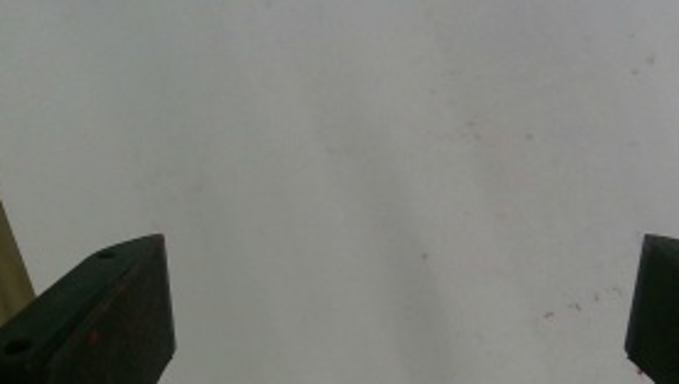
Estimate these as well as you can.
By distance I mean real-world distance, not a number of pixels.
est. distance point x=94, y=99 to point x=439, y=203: 151 mm
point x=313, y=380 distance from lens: 221 mm
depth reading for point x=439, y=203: 219 mm
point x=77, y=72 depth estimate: 231 mm
